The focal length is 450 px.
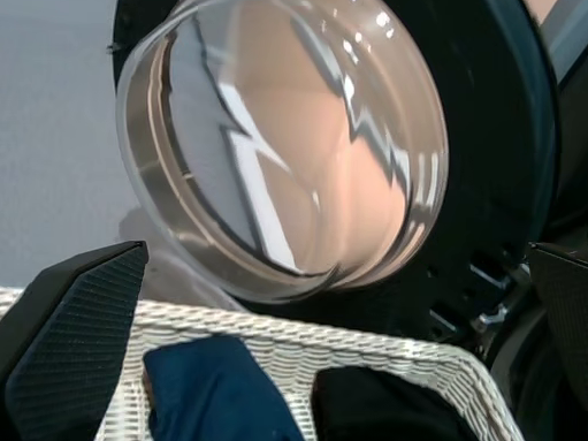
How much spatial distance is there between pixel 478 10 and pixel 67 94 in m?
0.98

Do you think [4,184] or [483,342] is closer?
[483,342]

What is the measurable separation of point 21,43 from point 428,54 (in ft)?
3.77

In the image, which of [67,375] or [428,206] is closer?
[67,375]

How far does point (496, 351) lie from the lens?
0.38 meters

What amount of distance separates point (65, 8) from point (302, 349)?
4.353ft

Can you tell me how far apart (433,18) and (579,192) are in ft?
0.52

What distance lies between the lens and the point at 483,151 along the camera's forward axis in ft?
0.94

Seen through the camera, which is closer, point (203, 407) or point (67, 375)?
point (67, 375)

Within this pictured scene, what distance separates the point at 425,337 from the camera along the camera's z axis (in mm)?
398

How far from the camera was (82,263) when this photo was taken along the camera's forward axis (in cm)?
8.7

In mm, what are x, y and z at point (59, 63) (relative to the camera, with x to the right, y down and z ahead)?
(-566, -378, 1068)

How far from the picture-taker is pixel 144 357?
0.917 ft

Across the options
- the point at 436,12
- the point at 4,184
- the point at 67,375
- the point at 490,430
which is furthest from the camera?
the point at 4,184

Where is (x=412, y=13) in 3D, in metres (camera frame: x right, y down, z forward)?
(0.070, -0.122, 0.264)

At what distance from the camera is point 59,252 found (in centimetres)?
71.3

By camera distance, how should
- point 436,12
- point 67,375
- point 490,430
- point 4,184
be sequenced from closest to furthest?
point 67,375 < point 436,12 < point 490,430 < point 4,184

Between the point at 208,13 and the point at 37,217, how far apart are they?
583 millimetres

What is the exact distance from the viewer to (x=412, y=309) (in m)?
0.39

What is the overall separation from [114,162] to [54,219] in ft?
0.60

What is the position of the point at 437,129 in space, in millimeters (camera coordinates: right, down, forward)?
(91, -58, 287)

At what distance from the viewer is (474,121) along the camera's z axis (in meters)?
0.28

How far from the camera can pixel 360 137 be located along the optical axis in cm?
29.8
